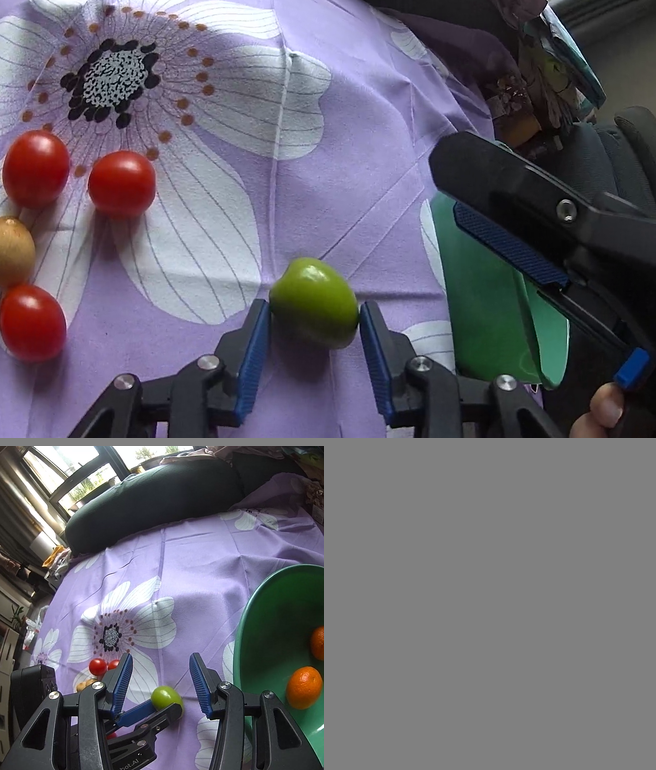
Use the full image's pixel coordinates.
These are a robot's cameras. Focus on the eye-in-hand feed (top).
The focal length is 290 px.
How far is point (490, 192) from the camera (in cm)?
6.1
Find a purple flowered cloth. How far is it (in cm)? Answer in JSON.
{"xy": [327, 172], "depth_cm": 15.7}
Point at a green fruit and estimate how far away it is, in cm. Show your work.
Position in the image: (314, 301)
Edges: (278, 279), (358, 325)
Span in pixels = sqrt((358 - 278)^2 + (325 - 279)^2) = 92 px
True span ≈ 3.8 cm
Distance = focal length * true span / span in pixels = 290 * 3.8 / 92 = 12.0 cm
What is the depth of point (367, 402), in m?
0.131
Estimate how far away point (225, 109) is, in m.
0.131
